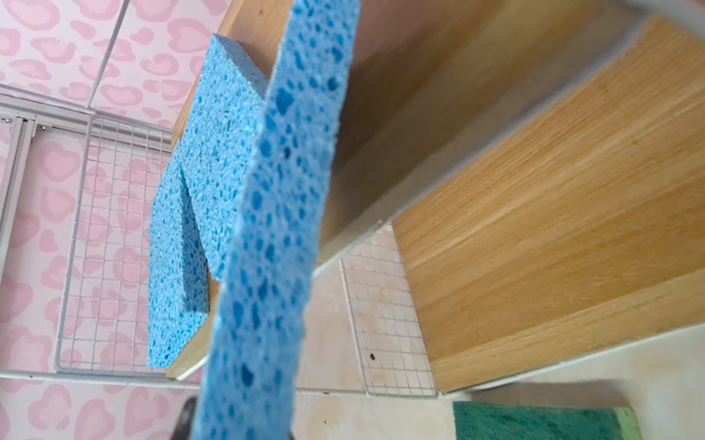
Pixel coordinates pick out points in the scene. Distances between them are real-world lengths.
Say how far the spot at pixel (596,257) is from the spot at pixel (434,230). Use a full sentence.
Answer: The distance separating the spot at pixel (596,257) and the spot at pixel (434,230) is roughly 13.2 cm.
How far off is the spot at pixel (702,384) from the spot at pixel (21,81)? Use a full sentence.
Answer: The direct distance between the spot at pixel (21,81) and the spot at pixel (702,384) works out to 83.4 cm.
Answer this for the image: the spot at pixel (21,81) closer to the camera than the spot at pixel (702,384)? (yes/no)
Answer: no
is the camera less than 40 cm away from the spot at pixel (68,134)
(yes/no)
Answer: no
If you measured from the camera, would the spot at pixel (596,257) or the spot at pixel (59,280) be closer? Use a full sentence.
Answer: Weighing the spot at pixel (596,257) against the spot at pixel (59,280) for camera distance, the nearer is the spot at pixel (596,257).
